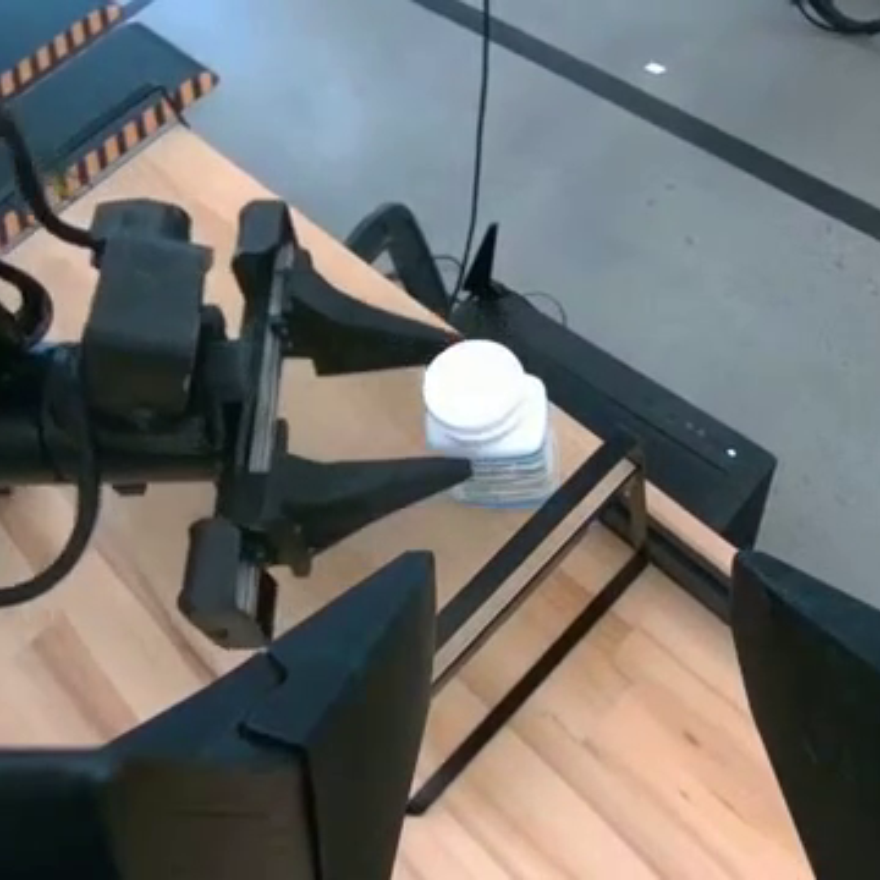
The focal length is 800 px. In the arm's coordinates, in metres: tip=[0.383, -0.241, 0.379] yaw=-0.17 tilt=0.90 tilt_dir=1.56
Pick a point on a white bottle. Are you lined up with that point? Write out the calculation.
White bottle: pixel (487, 404)
Going straight down, the gripper lands at: (668, 824)
Error right in the picture ≈ -0.050 m
Error up in the picture ≈ 0.127 m
Picture right, in the arm's axes = (cos(yaw), sin(yaw)) = (cos(-0.17), sin(-0.17)) = (0.986, -0.169)
Picture up, in the arm's axes = (-sin(yaw), cos(yaw)) = (0.169, 0.986)
Move = error right * picture right + error up * picture up = -0.050 * (0.986, -0.169) + 0.127 * (0.169, 0.986) = (-0.028, 0.134) m
Goal = tip + move = (0.383, -0.241) + (-0.028, 0.134) = (0.355, -0.107) m
Distance to move = sqrt((-0.028)^2 + 0.134^2) = 0.137 m
Lined up (within 0.02 m)? 0.137 >= 0.02, so no
